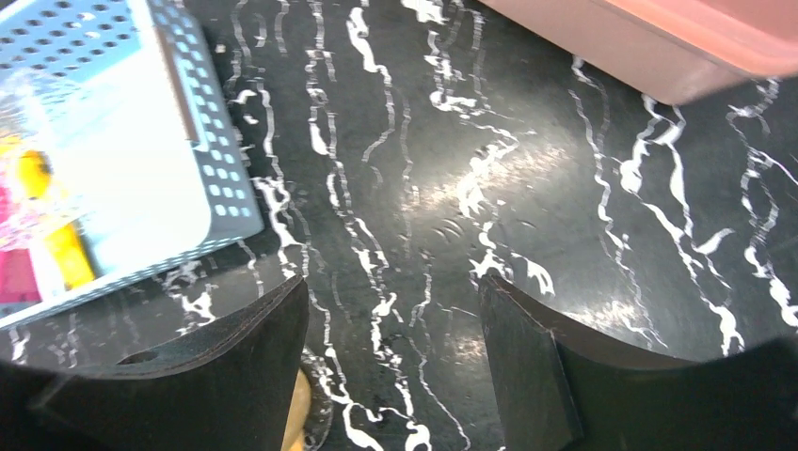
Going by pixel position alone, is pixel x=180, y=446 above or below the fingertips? below
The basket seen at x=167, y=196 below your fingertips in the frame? no
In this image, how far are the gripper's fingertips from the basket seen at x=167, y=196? 28.5 centimetres
